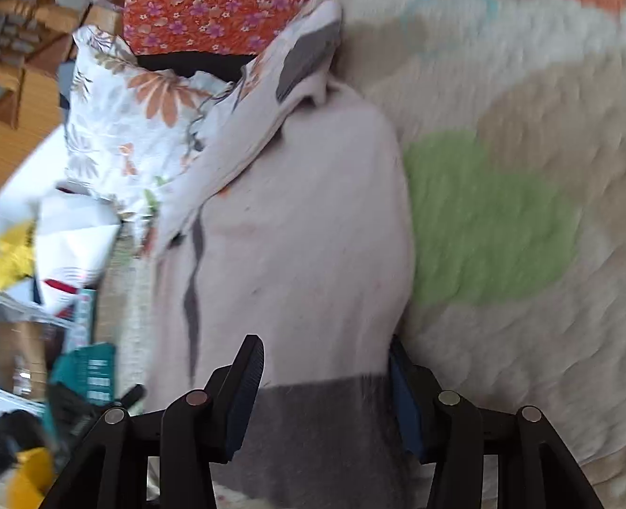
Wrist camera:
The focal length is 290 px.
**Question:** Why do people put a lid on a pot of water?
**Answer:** A lid traps heat and steam, so the water boils faster and uses less energy.

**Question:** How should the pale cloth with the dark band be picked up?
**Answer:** Pinch a fold of it gently and lift slowly so it doesn't snag or drag other things along.

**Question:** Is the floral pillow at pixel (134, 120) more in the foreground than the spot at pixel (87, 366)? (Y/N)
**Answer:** Y

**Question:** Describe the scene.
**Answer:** A gripper is reaching over a piece of pale pinkish-grey fabric with a dark grey band, spread on a quilted cover with large coloured patches. Patterned cushions lie at the top left, and an assortment of items is cluttered along the left side.

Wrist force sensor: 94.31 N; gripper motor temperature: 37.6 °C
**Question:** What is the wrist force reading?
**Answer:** 94.31 N

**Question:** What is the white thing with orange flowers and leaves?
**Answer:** A floral pillow

